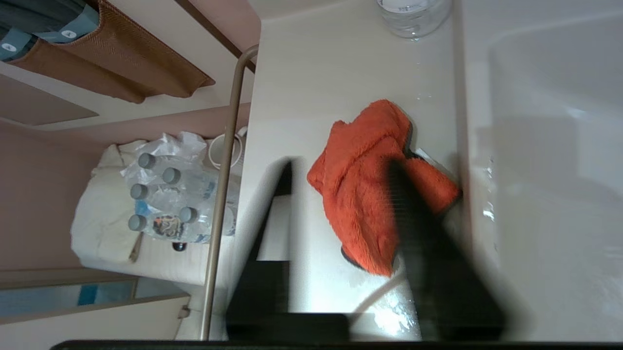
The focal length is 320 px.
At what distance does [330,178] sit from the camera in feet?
0.814

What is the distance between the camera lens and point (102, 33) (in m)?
0.405

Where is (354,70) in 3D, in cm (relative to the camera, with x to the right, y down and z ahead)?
(4.6, -11.4, 33.0)

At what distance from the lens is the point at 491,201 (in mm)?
203

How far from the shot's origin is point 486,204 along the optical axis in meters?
0.204

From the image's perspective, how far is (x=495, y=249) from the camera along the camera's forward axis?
19.4 cm

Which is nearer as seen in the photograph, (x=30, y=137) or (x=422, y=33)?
(x=422, y=33)

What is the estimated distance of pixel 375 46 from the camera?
0.328 metres

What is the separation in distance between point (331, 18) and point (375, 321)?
318mm

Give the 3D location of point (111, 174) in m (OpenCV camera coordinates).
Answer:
(-0.656, -0.016, 1.039)

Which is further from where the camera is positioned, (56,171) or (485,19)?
(56,171)

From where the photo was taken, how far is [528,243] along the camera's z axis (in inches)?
9.93

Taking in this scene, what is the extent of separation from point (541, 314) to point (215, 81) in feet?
1.823

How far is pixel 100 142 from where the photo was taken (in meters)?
1.052

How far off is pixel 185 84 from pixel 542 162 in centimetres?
51.7

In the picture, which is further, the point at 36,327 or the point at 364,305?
the point at 36,327

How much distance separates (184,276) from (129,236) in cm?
22.6
